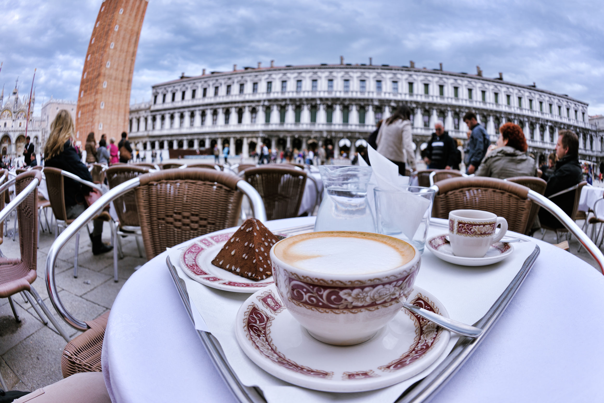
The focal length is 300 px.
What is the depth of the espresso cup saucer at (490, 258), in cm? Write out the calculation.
Opposite edges: (425, 244), (508, 256)
Actual span parallel to the image plane ≈ 14.6 cm
Apparent span = √((508 − 425)² + (256 − 244)²) = 84 px
Distance = focal length × actual span ÷ apparent span = 300 × 14.6 ÷ 84 = 52.1 cm
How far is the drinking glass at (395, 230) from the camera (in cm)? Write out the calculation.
Opposite edges: (421, 186), (421, 254)
Actual span parallel to the image plane ≈ 12.2 cm
Apparent span = 254 − 186 = 68 px
Distance = focal length × actual span ÷ apparent span = 300 × 12.2 ÷ 68 = 53.8 cm
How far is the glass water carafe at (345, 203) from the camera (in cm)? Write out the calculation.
Opposite edges: (345, 166), (345, 230)
Actual span parallel to the image plane ≈ 12.8 cm
Apparent span = 230 − 166 = 64 px
Distance = focal length × actual span ÷ apparent span = 300 × 12.8 ÷ 64 = 60.0 cm
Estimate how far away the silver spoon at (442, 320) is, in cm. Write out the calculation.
Opposite edges: (403, 306), (481, 334)
Actual span parallel to the image plane ≈ 7.0 cm
Apparent span = √((481 − 403)² + (334 − 306)²) = 83 px
Distance = focal length × actual span ÷ apparent span = 300 × 7.0 ÷ 83 = 25.3 cm
